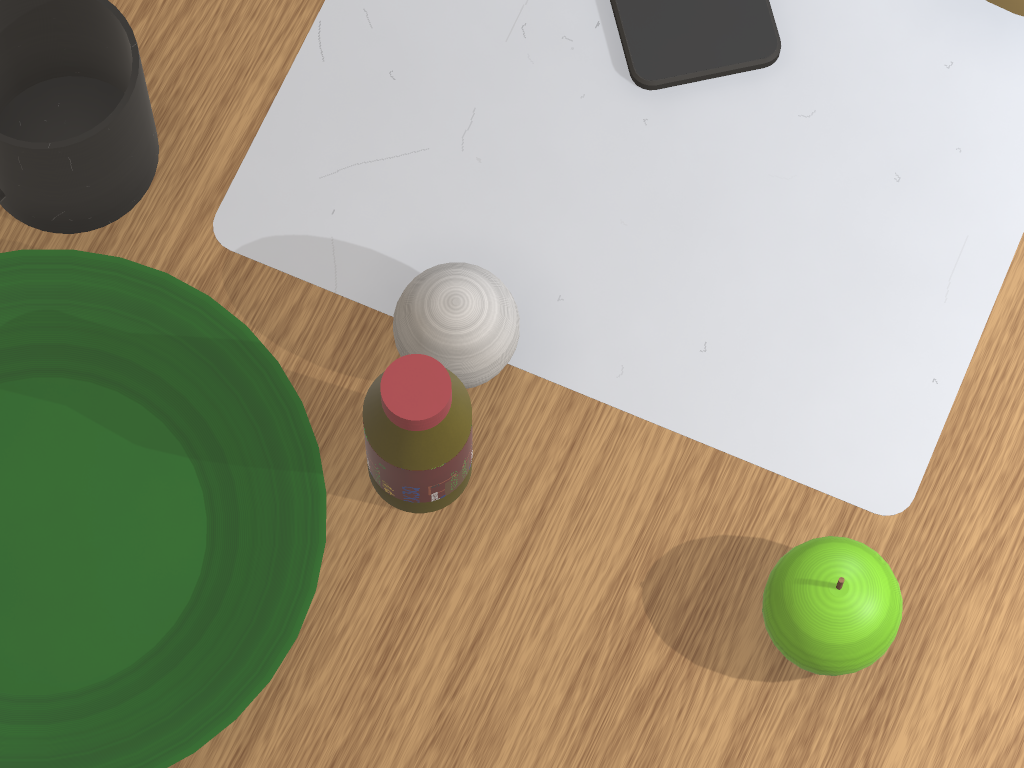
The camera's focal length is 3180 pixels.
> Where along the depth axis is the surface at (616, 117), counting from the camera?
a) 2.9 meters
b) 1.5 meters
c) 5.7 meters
b
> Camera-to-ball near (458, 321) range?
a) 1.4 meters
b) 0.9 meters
a
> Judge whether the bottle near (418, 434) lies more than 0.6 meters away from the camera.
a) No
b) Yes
b
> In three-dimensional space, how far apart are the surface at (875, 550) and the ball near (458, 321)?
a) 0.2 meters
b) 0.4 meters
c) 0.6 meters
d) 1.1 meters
a
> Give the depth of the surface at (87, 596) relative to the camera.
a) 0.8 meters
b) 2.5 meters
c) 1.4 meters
c
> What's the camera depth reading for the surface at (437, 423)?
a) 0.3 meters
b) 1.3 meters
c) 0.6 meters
b
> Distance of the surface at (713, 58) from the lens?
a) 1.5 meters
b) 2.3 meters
a
